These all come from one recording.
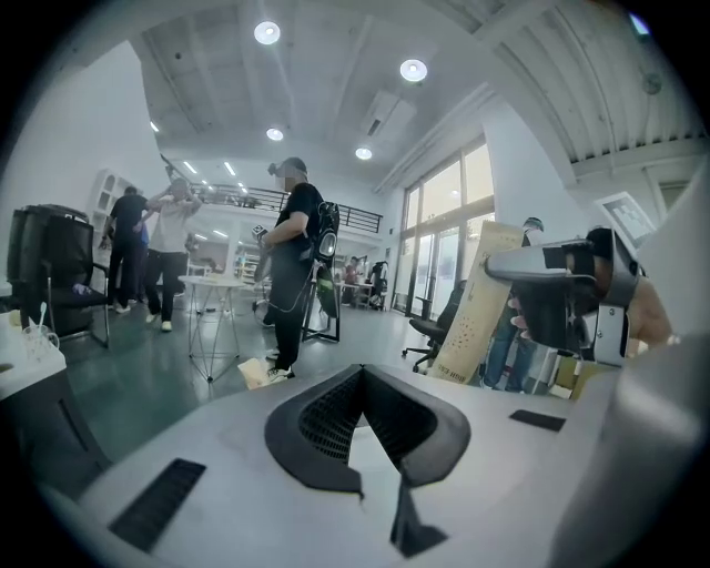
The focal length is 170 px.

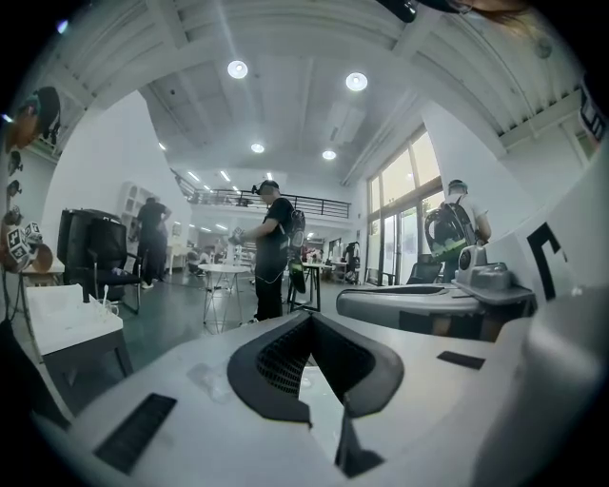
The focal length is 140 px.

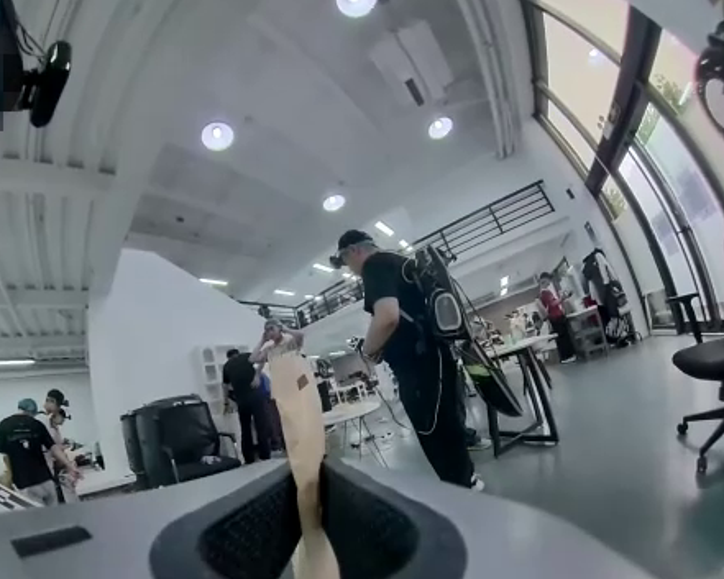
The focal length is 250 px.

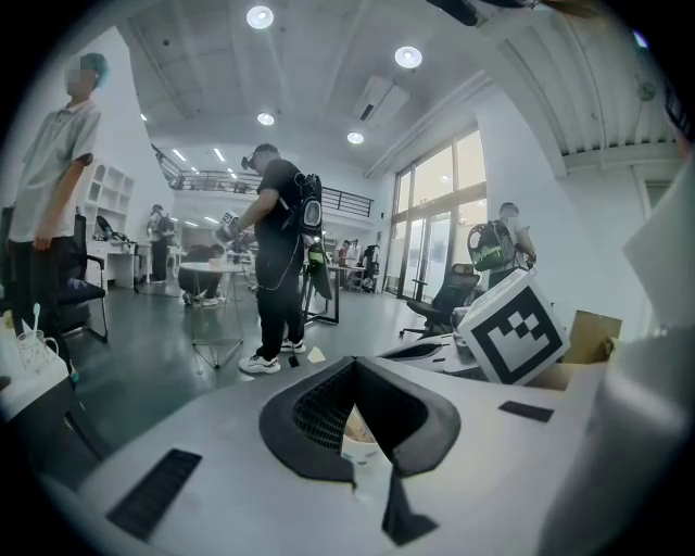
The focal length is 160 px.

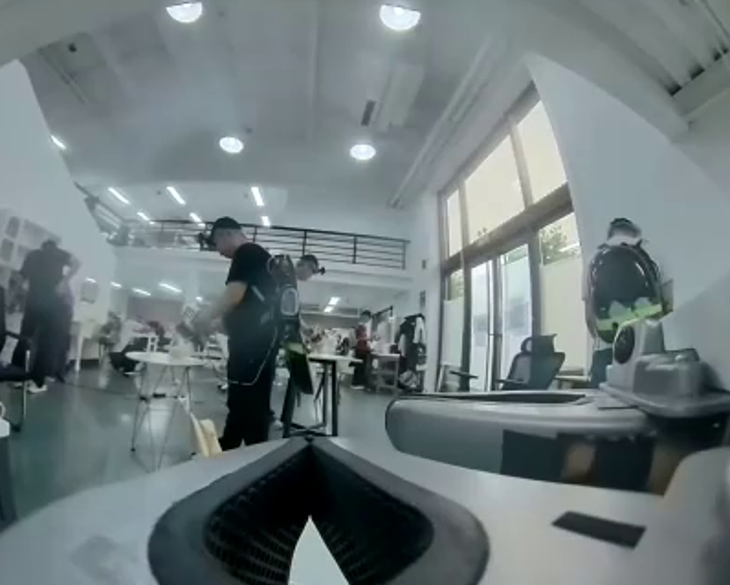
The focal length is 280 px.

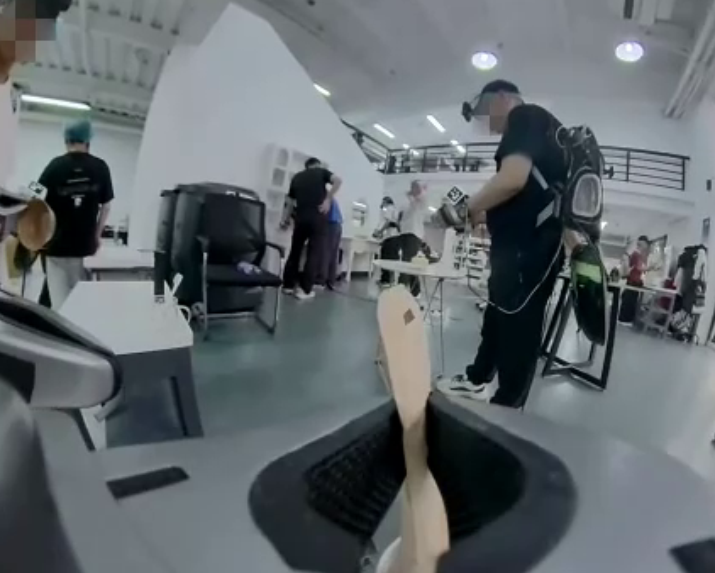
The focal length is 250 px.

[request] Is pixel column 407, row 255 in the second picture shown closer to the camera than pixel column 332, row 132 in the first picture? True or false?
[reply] true
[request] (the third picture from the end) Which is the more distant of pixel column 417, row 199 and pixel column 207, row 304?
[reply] pixel column 417, row 199
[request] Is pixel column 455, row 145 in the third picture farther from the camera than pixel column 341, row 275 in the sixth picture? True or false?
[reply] true
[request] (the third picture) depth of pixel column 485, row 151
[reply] 5.67 metres
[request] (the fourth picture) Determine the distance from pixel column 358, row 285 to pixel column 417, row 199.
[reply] 3.13 metres
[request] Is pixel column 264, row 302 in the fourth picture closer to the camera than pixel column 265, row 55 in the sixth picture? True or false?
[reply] true
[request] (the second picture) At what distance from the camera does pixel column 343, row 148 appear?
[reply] 4.87 metres
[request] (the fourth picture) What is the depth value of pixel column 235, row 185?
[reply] 4.68 metres
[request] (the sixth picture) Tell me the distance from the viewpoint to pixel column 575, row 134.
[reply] 0.60 metres
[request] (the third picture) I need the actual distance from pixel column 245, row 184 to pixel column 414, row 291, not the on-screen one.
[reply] 5.88 metres
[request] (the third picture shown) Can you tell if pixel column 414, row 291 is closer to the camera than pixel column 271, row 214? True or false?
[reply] true
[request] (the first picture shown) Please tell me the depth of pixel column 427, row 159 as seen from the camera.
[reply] 3.89 metres
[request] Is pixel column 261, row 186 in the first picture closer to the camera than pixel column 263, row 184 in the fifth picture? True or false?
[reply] true
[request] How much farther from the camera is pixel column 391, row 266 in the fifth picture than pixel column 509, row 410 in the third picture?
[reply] 5.96 metres
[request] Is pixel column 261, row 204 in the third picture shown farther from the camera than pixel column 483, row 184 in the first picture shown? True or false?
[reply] true
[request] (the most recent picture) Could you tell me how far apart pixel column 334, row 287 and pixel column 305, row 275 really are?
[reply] 0.88 metres
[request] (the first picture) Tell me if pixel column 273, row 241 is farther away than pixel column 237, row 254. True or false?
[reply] false
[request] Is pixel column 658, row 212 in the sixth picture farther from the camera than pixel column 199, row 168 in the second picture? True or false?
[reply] false
